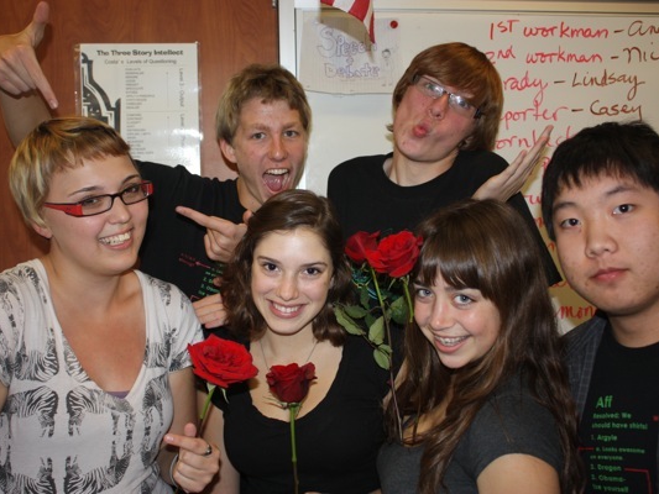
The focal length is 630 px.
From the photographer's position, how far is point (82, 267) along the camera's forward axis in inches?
64.8

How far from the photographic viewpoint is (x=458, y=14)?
112 inches

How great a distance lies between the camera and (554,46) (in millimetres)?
2871

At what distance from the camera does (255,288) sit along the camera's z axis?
1.80m

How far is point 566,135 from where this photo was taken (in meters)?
2.93

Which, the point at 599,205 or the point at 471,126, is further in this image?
the point at 471,126

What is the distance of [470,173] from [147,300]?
115 cm

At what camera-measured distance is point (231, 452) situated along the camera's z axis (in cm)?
179

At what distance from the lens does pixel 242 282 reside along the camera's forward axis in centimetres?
192

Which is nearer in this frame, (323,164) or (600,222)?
(600,222)

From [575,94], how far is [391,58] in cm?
86

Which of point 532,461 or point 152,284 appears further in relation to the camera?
point 152,284

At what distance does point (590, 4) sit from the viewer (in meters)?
2.88

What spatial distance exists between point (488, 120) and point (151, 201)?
4.04 ft

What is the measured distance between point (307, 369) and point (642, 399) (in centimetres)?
78

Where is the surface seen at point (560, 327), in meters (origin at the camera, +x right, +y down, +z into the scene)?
(1.04, 0.36, 2.85)

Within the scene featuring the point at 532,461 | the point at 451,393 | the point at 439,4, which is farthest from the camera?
the point at 439,4

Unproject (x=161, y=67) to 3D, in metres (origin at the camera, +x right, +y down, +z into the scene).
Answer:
(-0.76, -0.81, 2.83)

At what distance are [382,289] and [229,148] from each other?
89 centimetres

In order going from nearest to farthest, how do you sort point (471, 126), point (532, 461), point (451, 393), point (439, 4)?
1. point (532, 461)
2. point (451, 393)
3. point (471, 126)
4. point (439, 4)

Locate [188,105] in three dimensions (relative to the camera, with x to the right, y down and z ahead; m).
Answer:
(-0.64, -0.65, 2.86)

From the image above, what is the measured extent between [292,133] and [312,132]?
1.88 ft

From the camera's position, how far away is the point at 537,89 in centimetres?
290
